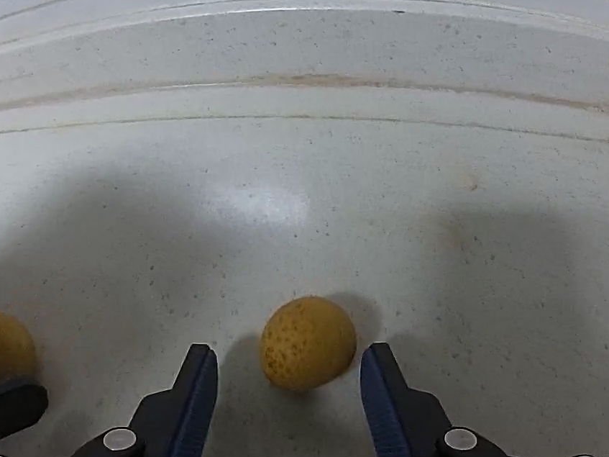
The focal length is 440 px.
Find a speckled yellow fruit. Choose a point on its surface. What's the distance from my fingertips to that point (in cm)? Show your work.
Where the fingertips would meet: at (291, 358), depth ≈ 12.9 cm
Speckled yellow fruit: at (308, 342), depth ≈ 11.4 cm
Ahead = object depth - fingertip depth = 11.4 - 12.9 = -1.5 cm
Right of the fingertips ≈ 0.4 cm
Down from the fingertips ≈ -0.9 cm
Straight-line distance = √(ahead² + right² + down²) = √((-1.5)² + 0.4² + (-0.9)²) = 1.8 cm
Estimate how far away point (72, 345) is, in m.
0.145
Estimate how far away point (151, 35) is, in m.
0.213
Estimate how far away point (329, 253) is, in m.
0.159
